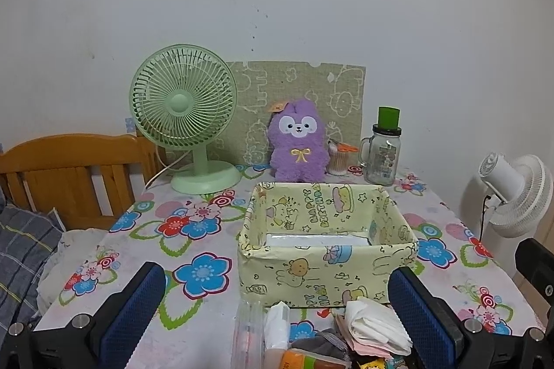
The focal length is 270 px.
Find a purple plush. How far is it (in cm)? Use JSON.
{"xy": [295, 129], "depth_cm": 62.1}
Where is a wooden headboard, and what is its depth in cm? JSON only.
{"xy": [55, 165], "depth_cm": 71.1}
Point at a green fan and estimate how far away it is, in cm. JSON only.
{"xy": [184, 88], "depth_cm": 45.5}
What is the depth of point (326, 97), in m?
0.683
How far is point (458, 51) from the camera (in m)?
0.604
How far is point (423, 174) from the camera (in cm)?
77.2
